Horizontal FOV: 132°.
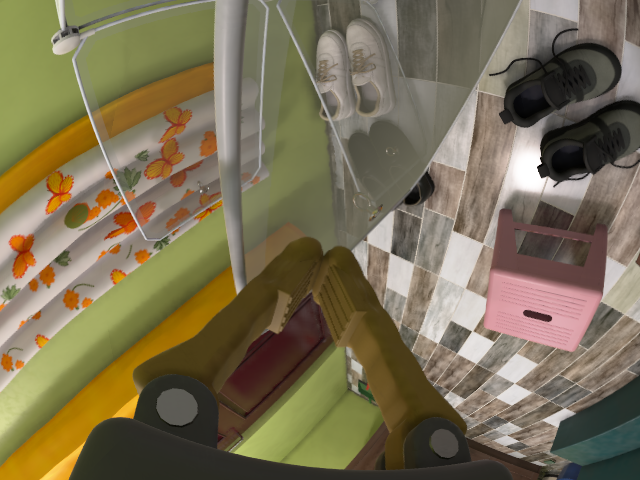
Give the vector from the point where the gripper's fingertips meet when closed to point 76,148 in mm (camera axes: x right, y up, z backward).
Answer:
(-441, 178, -213)

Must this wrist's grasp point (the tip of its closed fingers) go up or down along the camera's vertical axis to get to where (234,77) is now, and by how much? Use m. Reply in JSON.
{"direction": "up", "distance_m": 0.040}

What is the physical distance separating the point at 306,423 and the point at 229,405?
1.246 metres

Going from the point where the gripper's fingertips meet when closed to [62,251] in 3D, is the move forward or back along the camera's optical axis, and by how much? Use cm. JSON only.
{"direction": "forward", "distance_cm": 21.6}

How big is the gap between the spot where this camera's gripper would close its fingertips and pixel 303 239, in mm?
20

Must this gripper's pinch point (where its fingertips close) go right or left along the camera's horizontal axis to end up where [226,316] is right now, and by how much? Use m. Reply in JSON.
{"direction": "left", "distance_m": 0.026}

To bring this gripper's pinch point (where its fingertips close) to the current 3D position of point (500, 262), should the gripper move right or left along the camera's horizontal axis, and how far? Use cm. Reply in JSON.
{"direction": "right", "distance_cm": 38.9}

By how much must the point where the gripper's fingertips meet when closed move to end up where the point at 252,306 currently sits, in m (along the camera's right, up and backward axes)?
(-0.020, -0.009, 0.051)

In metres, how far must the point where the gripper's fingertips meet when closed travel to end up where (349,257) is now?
0.021

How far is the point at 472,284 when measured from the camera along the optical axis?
83.9 cm

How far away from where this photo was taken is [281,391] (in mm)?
1513

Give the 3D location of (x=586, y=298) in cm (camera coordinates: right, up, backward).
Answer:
(52.3, -11.5, -35.9)

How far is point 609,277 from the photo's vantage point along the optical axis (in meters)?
0.454

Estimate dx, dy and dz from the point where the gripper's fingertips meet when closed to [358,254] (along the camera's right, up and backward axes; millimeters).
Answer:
(166, -50, -1047)

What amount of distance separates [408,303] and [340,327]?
112.8 centimetres

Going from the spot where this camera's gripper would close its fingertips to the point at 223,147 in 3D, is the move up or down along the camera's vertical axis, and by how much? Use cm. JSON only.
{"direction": "up", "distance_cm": 3.1}

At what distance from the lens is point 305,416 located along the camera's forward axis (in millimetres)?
1946

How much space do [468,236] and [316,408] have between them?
201.1cm

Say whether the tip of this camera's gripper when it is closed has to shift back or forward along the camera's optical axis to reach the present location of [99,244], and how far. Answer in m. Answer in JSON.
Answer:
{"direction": "forward", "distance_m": 0.284}

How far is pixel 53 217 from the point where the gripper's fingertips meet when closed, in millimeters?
511
